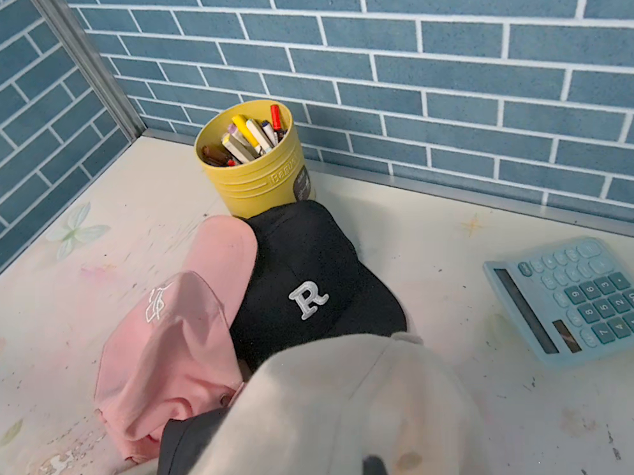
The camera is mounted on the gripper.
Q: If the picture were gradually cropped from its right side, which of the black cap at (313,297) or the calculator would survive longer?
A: The black cap.
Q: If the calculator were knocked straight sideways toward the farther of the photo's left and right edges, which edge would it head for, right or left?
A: Left.
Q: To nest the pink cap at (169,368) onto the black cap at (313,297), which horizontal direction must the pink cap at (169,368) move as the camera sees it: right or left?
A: Right.
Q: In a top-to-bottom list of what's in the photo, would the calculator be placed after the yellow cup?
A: Yes.
